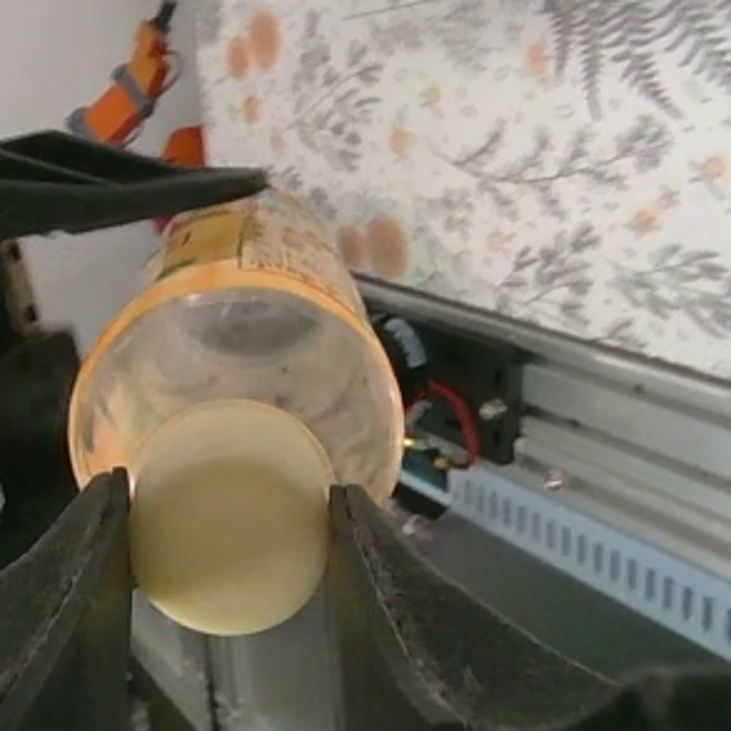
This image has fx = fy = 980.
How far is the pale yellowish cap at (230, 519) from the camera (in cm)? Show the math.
Real size ≈ 3.5 cm
Opposite edges: (230, 400), (230, 634)
Size in the image = 634 - 400 = 234 px
Distance from the camera = focal length * real size / size in the image = 980 * 3.5 / 234 = 14.7 cm
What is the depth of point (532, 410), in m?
0.537
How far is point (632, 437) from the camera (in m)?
0.473
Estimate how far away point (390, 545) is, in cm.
11.2
